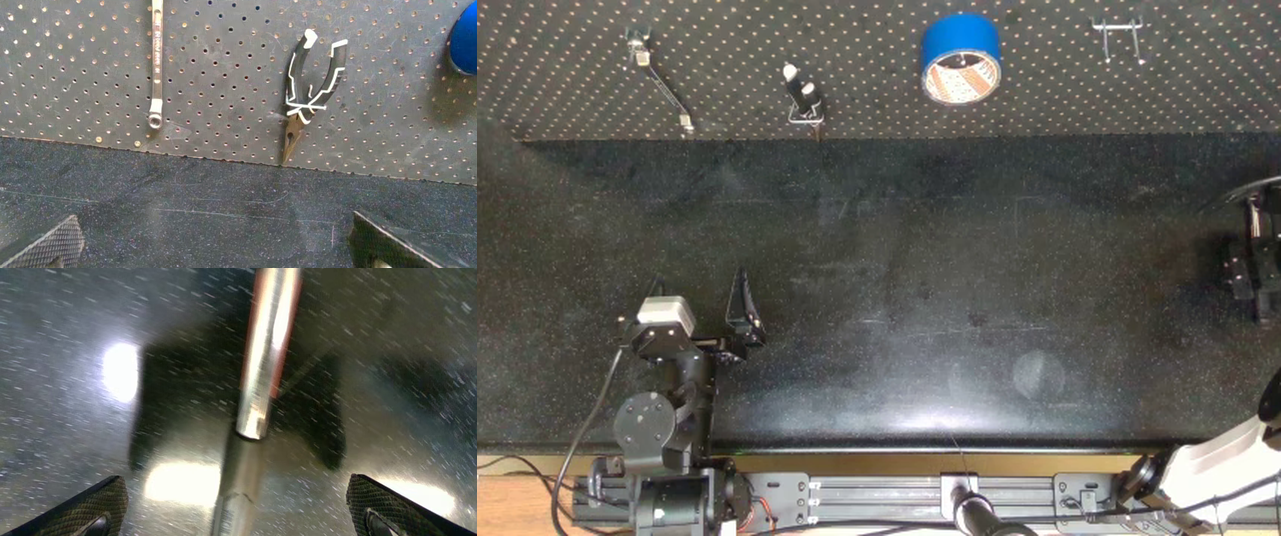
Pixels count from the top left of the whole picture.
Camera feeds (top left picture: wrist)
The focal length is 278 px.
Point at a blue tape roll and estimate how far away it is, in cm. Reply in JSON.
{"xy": [468, 25], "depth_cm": 29.0}
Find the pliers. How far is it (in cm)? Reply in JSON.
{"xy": [295, 72], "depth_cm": 32.0}
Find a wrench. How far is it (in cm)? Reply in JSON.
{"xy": [157, 50], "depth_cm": 31.1}
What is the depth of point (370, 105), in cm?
34.1
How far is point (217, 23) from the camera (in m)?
0.307
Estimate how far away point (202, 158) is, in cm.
38.3
